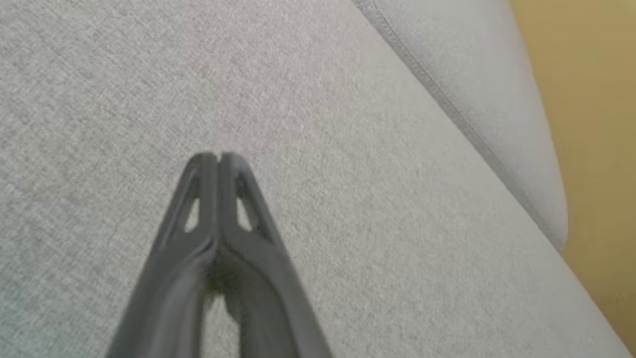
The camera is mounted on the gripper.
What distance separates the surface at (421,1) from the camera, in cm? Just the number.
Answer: 64.9
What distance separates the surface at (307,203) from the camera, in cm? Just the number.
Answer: 22.8
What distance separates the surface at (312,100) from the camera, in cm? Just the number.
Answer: 26.5
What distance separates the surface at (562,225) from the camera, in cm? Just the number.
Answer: 82.4
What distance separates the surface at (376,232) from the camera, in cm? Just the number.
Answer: 26.4
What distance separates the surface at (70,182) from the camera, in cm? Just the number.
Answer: 14.0
